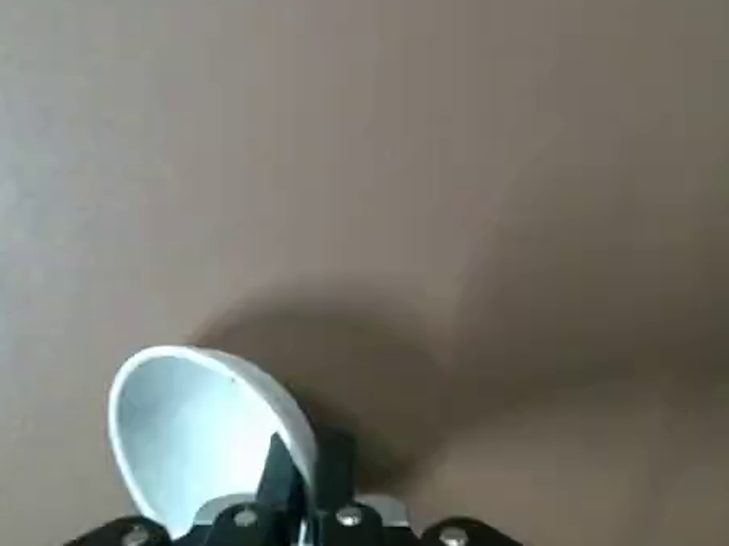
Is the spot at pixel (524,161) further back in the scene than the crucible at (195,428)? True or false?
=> false
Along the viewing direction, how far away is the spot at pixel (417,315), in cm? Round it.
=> The camera is 16 centimeters from the spot at pixel (417,315).
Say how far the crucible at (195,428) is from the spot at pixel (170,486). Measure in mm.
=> Looks like 17 millimeters.
